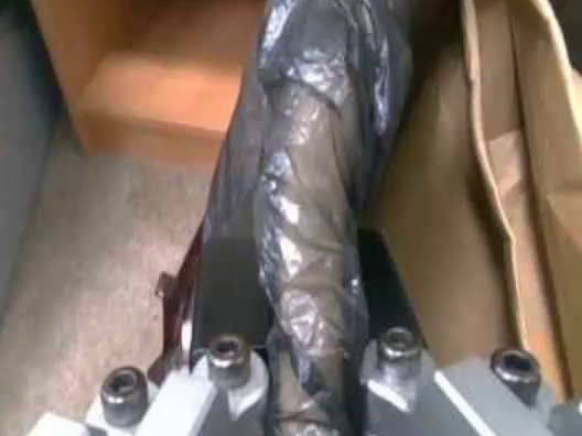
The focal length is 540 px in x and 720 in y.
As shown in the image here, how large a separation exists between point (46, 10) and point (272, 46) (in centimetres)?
52.7

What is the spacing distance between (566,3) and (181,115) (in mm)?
496

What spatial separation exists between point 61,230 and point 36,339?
11.0 centimetres

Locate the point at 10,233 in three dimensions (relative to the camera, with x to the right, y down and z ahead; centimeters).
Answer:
(-31.4, 1.3, 58.1)

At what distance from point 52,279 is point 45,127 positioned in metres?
0.146

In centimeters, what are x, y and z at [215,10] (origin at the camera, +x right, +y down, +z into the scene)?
(-10.2, -21.0, 71.9)

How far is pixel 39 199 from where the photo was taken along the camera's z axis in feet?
2.112

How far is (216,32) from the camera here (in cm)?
69.6

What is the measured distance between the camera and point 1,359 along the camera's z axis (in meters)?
0.559

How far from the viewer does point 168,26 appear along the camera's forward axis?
703 millimetres

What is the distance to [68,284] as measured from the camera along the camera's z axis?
1.956 ft

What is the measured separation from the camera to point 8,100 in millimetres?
553

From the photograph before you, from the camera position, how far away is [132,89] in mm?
650

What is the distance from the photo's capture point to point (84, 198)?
25.69 inches

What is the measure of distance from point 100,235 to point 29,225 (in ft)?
0.301

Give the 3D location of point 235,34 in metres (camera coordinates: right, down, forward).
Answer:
(-0.073, -0.178, 0.693)

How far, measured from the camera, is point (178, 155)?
0.668 m

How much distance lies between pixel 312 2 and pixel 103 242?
0.550 meters
